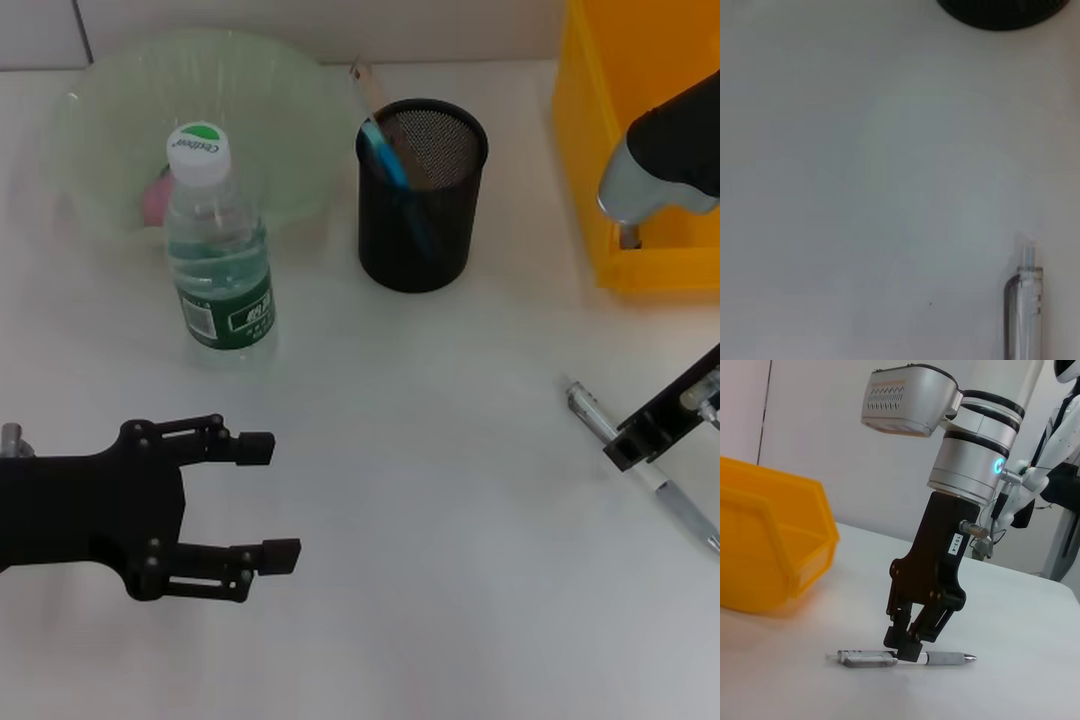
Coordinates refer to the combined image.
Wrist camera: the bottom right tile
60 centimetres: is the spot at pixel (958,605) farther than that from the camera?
no

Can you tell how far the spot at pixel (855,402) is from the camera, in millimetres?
799

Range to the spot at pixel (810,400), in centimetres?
81.2

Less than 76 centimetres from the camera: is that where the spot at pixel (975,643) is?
yes

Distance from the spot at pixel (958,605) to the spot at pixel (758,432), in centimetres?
61.2

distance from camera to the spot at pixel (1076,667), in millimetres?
497

